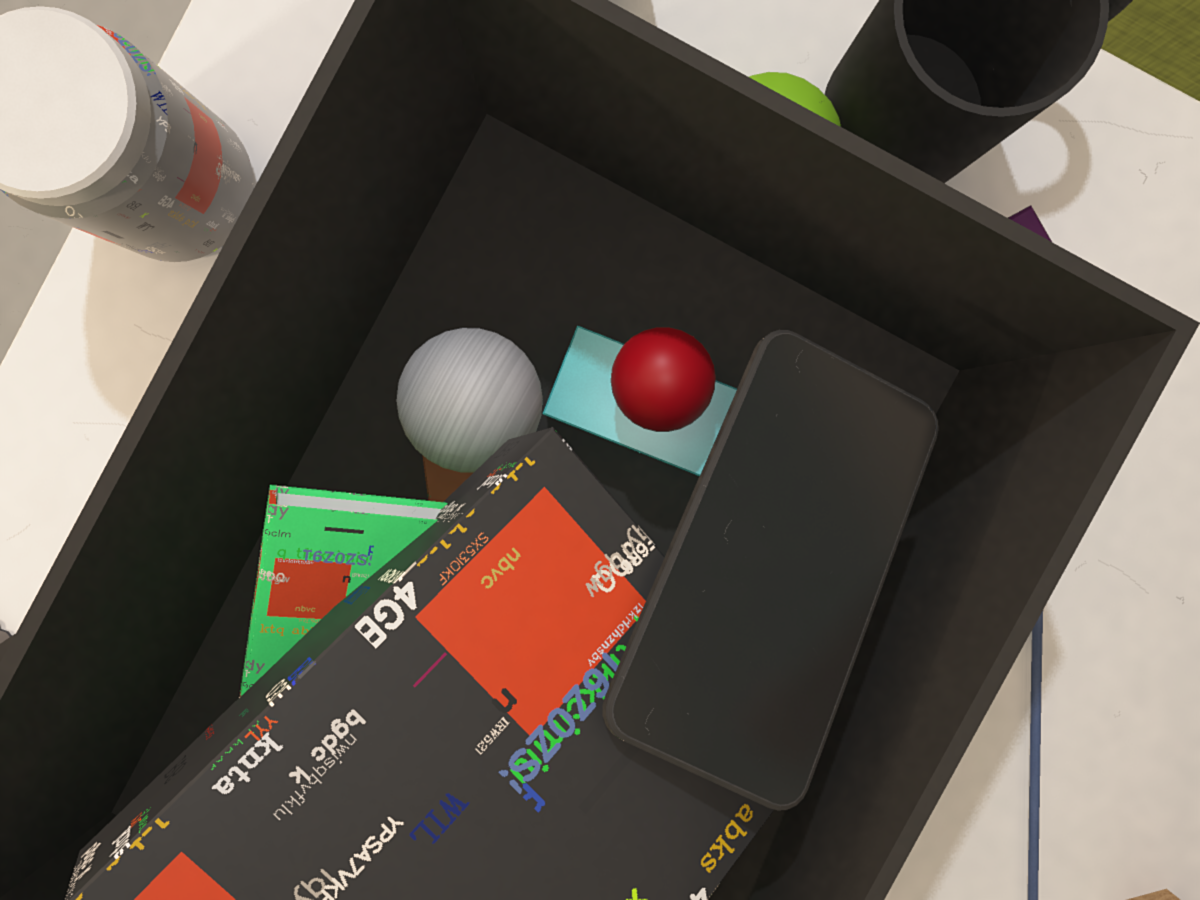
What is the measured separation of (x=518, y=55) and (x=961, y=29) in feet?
0.689

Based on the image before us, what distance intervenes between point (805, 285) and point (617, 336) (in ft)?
0.295

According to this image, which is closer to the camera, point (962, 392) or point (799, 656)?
point (799, 656)

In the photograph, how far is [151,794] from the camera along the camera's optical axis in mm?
270

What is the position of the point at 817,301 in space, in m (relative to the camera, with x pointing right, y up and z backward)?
(0.101, 0.069, -0.444)

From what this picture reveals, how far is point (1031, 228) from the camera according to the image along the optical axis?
1.357 ft

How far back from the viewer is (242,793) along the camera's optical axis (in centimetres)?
25.3

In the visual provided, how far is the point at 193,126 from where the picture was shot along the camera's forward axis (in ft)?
1.233

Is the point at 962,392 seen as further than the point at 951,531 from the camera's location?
Yes

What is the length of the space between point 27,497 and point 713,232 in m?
0.343

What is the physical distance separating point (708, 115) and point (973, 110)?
0.103m

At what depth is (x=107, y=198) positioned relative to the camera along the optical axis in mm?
350

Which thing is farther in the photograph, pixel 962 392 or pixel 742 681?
pixel 962 392

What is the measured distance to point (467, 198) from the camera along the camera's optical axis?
44.3cm

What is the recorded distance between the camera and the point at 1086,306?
11.62 inches

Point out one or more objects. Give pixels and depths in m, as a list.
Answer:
- ball (663, 379): 0.370 m

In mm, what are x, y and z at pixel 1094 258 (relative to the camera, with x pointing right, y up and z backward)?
(231, 90, -447)

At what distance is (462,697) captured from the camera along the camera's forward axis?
0.279 meters
